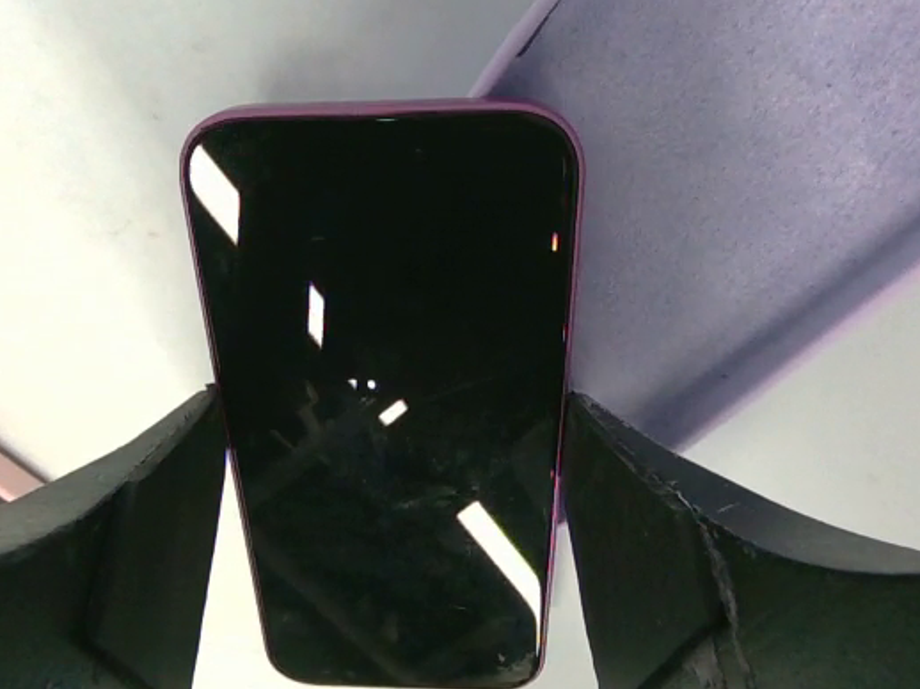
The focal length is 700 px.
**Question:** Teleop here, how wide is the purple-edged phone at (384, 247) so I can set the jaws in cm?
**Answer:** 6.8 centimeters

